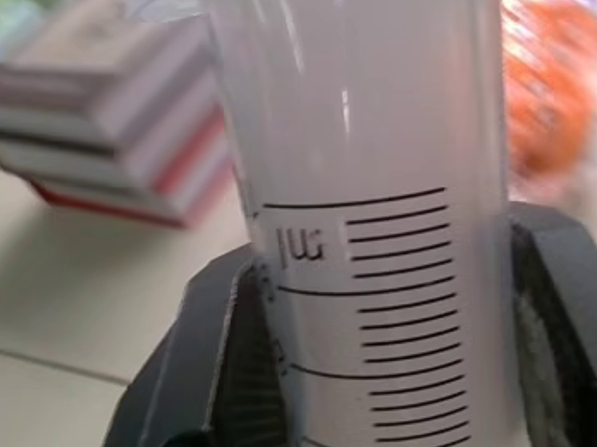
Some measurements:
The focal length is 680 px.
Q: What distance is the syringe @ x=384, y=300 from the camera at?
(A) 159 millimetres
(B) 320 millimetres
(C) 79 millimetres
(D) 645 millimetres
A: C
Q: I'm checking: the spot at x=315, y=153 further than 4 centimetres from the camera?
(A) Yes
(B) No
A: A
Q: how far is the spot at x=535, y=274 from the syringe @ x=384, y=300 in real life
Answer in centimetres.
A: 1.8 centimetres
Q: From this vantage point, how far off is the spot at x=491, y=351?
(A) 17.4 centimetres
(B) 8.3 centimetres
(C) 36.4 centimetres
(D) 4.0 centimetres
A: B
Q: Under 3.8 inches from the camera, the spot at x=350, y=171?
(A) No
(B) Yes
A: B
